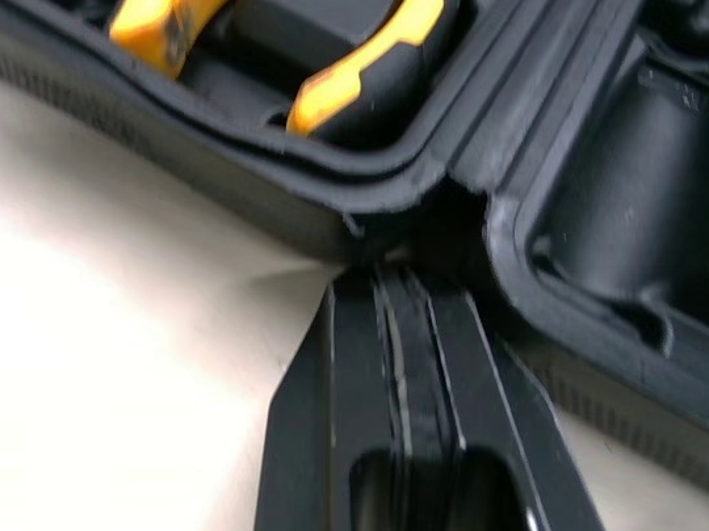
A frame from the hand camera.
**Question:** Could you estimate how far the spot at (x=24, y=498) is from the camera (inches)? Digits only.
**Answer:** 3.2

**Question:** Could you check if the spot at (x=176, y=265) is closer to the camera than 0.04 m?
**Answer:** no

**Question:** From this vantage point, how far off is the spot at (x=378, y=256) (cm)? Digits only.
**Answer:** 8.4

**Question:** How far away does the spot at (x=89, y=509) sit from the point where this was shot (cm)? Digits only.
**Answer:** 8.2

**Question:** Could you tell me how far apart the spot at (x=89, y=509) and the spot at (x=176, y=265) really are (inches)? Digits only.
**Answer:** 1.7

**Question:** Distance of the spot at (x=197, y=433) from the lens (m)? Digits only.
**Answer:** 0.087

